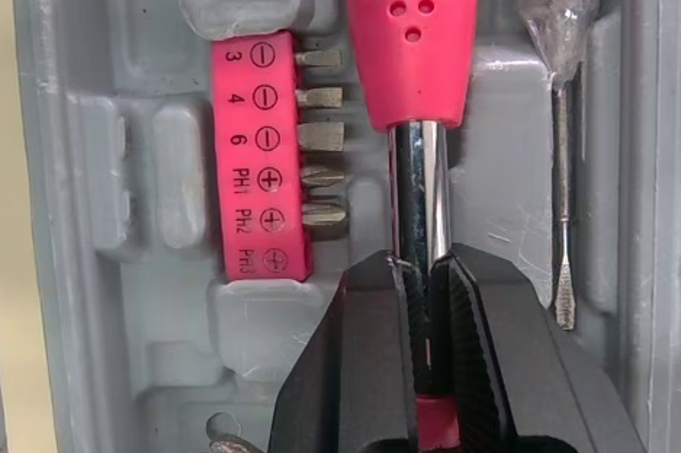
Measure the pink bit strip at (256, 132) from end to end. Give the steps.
Real span ≈ 4.7 cm
Edge pixels: (249, 36), (269, 279)
Span in the image = sqrt((269 - 249)^2 + (279 - 36)^2) = 244 px
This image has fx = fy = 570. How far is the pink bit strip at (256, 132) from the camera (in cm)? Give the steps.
Depth = focal length * real span / span in the image = 570 * 4.7 / 244 = 11.0 cm
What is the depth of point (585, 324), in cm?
11.3
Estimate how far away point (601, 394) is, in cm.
6.4
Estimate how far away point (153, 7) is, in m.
0.118
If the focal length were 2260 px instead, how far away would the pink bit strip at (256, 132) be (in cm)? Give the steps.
Depth = focal length * real span / span in the image = 2260 * 4.7 / 244 = 43.5 cm
